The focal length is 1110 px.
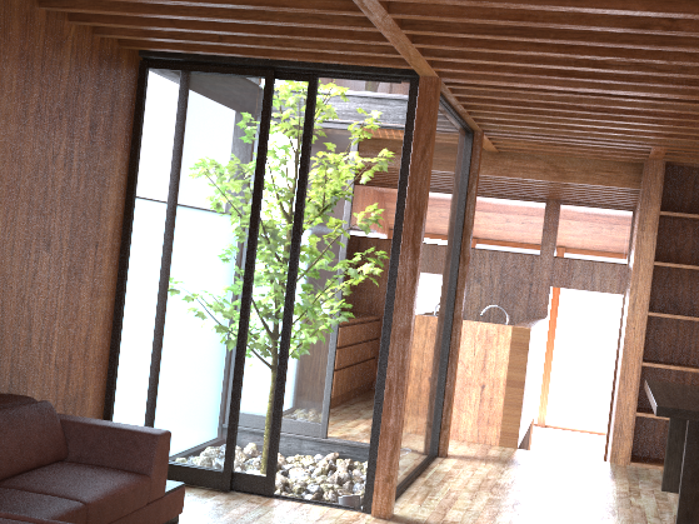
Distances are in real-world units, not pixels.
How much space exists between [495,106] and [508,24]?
241 cm

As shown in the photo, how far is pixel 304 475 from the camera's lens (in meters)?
7.20

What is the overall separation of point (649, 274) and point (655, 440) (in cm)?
135

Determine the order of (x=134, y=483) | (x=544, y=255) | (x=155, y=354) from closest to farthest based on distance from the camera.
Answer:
(x=134, y=483) < (x=155, y=354) < (x=544, y=255)

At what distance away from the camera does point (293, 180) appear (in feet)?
19.5

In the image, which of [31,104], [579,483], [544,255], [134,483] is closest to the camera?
[134,483]

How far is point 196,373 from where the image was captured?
19.7 feet

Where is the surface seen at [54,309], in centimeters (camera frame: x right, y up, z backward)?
(-144, -23, -543)

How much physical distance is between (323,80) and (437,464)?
9.33 ft

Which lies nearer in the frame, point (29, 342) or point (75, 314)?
point (29, 342)

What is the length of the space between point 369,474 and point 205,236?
1545mm

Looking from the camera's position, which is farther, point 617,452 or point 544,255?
point 544,255

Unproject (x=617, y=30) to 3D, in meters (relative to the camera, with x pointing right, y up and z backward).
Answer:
(1.01, 0.87, -4.21)

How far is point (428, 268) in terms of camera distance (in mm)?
6581

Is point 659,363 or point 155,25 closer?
point 155,25

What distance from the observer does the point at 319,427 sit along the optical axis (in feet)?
26.2

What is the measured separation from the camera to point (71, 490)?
4294mm

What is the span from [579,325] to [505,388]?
15.5 feet

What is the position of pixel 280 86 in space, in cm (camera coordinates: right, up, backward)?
(-37, 94, -597)

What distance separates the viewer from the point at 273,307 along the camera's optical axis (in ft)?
19.5

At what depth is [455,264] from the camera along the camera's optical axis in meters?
7.71

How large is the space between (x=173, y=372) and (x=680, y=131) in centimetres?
335

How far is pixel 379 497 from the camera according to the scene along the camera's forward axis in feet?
18.8
